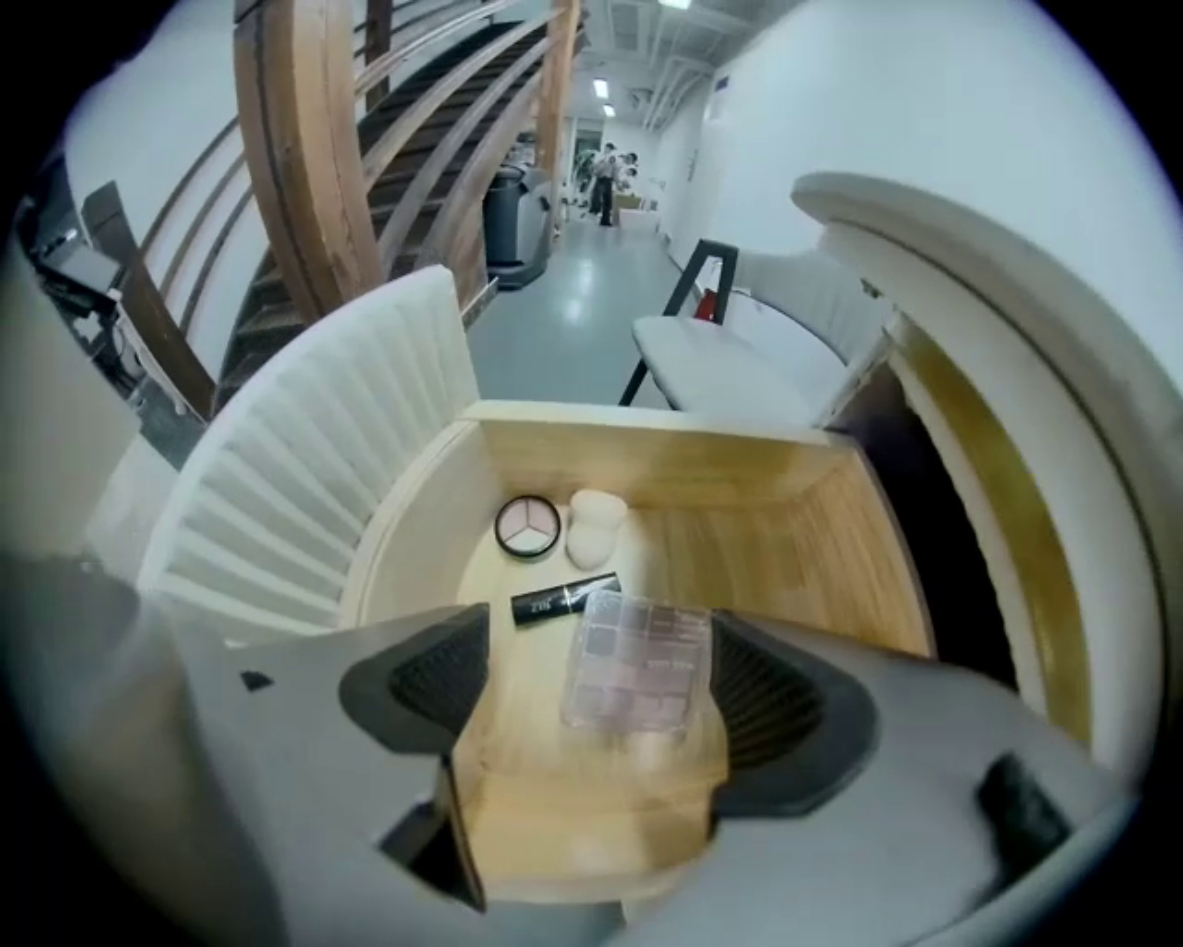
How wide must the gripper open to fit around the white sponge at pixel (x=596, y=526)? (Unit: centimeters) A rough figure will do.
For the white sponge at pixel (x=596, y=526), the width is 4 cm.
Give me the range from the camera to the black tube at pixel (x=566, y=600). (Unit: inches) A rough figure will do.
From where the picture was taken, the black tube at pixel (x=566, y=600) is about 7 in away.
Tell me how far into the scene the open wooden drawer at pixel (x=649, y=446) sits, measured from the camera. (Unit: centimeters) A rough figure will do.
The distance from the camera to the open wooden drawer at pixel (x=649, y=446) is 17 cm.
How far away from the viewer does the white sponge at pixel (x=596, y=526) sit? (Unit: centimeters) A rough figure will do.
The white sponge at pixel (x=596, y=526) sits 19 cm from the camera.
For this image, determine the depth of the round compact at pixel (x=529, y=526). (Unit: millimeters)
In camera coordinates, the round compact at pixel (x=529, y=526) has a depth of 206 mm.
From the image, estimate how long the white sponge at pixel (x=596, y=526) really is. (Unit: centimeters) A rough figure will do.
Measured end to end, the white sponge at pixel (x=596, y=526) is approximately 6 cm.
